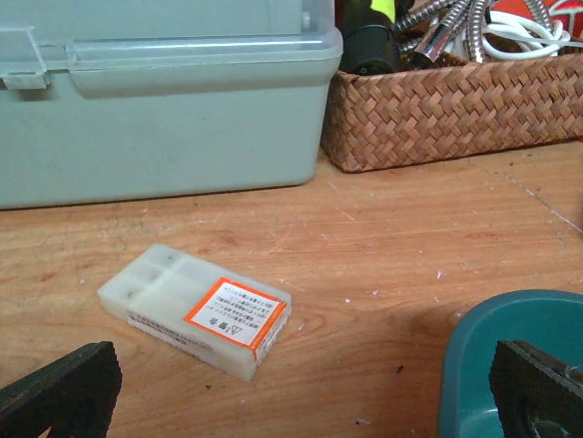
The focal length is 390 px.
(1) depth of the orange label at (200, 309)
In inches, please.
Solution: 8 in
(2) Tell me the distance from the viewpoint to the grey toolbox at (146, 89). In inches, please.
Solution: 10 in
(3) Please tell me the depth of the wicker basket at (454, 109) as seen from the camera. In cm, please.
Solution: 32 cm
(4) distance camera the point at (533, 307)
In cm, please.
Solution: 14 cm
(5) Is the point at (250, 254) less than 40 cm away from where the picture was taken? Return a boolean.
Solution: true
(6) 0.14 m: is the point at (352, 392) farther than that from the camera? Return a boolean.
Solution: true
